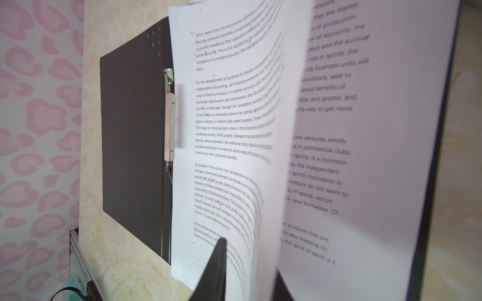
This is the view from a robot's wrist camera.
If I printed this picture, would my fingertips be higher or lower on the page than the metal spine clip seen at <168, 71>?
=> In the picture, the fingertips appear lower than the metal spine clip seen at <168, 71>.
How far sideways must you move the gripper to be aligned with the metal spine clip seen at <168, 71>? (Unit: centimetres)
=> Maybe 8.2 centimetres left.
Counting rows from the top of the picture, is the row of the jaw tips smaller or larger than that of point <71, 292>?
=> The row number is smaller for the jaw tips.
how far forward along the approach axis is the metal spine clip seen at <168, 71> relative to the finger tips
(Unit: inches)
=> 6.2 inches.
